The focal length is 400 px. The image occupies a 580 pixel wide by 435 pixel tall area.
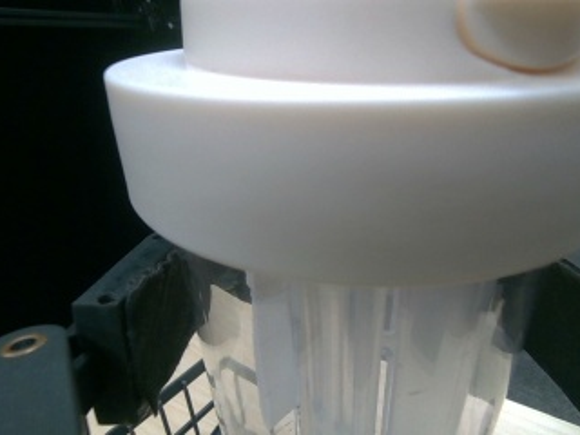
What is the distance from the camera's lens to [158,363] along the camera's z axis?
77mm

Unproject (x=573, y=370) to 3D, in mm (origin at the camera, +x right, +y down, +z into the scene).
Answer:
(55, 29, 72)

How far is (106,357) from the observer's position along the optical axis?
69mm

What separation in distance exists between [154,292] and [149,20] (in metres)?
1.294

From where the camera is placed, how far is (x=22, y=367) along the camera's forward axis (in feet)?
0.194

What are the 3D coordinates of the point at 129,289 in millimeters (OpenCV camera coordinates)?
(-27, 12, 69)

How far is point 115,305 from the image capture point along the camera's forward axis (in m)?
0.065

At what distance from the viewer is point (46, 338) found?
0.212 ft

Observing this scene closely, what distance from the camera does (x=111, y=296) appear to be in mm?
68

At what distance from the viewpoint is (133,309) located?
0.068m

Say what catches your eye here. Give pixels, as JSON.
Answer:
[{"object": "jar", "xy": [357, 182]}]

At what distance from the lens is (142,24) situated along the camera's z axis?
44.46 inches
